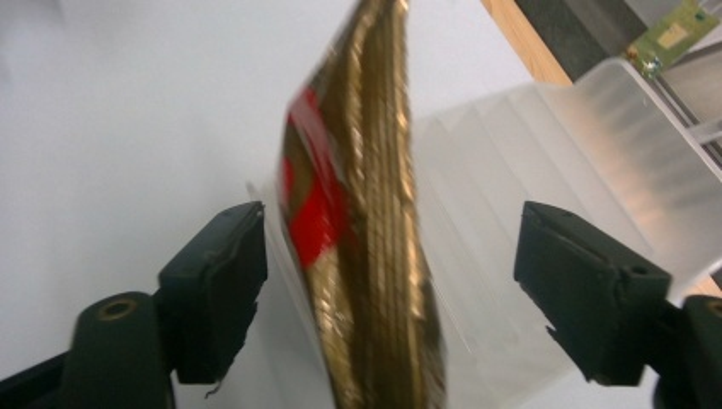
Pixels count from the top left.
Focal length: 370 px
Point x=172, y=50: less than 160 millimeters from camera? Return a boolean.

false

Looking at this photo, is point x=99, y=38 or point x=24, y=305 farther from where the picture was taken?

point x=99, y=38

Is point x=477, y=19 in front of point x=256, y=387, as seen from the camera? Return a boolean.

false

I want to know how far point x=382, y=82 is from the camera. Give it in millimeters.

68 millimeters

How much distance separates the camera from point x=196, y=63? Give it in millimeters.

281 millimeters

